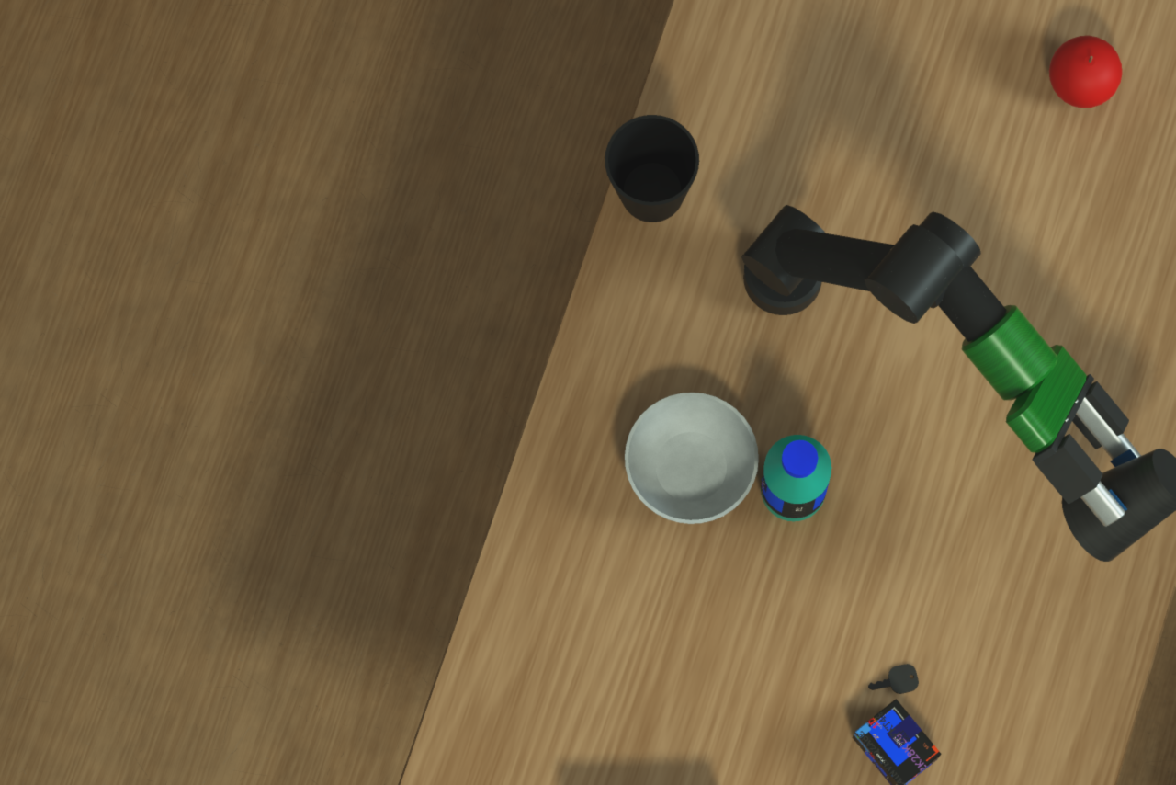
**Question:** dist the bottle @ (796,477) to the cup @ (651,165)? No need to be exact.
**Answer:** 0.4 m

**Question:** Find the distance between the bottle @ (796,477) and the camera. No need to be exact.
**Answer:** 2.6 m

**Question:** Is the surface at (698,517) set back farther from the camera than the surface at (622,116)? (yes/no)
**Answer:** no

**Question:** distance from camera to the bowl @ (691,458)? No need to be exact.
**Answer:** 2.8 m

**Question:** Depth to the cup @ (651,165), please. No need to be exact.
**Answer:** 2.8 m

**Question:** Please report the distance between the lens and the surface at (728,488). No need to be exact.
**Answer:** 2.8 m

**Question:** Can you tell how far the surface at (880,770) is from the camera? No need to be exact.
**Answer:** 2.7 m

